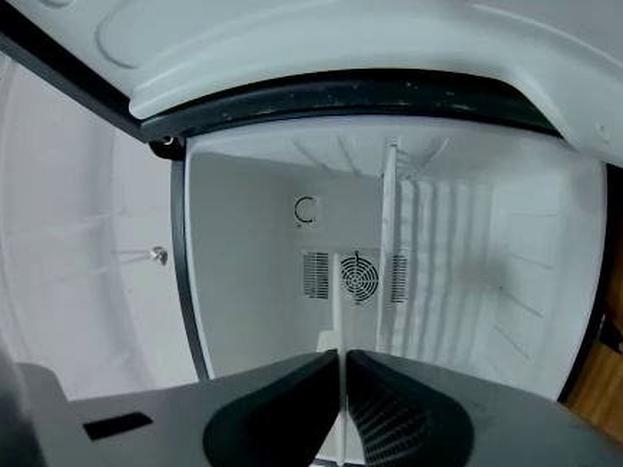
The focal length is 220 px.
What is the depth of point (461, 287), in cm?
37.4
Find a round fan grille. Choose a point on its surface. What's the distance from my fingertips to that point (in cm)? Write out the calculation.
Where the fingertips would meet: at (327, 342), depth: about 10.7 cm
Round fan grille: at (355, 274), depth: about 39.6 cm
Ahead = object depth - fingertip depth = 39.6 - 10.7 = 28.9 cm
Right of the fingertips: about 3.5 cm
Down from the fingertips: about 0.9 cm
Total distance = sqrt(ahead^2 + right^2 + down^2) = sqrt(28.9^2 + 3.5^2 + 0.9^2) = 29.1 cm
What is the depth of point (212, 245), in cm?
24.0
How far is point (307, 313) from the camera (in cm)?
42.5
